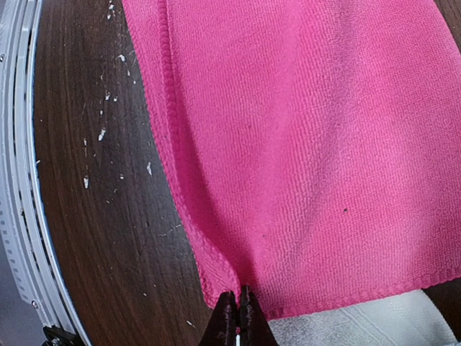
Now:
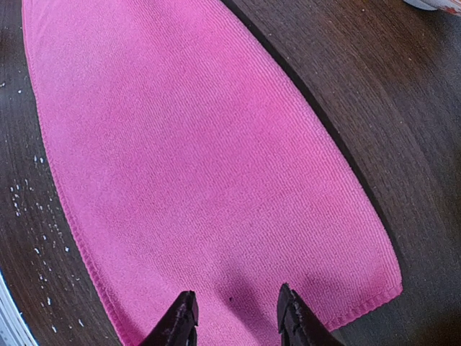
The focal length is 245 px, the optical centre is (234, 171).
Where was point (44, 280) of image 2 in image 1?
[112, 100]
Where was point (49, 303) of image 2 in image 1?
[100, 138]
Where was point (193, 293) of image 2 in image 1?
on the gripper
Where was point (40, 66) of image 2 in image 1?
out of view
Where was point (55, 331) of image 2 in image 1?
[85, 186]
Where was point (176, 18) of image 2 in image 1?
out of view
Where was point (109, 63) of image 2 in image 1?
out of view
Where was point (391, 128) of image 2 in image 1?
out of view
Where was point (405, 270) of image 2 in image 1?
out of view
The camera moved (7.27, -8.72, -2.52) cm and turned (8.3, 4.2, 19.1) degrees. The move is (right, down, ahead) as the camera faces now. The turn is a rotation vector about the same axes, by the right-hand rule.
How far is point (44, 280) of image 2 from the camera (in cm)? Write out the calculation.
In image 1: (112, 100)
Lens distortion: too large to triangulate
Depth ≈ 14.7 cm
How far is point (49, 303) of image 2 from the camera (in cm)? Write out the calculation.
In image 1: (100, 138)
Lens distortion: too large to triangulate
Depth ≈ 14.7 cm
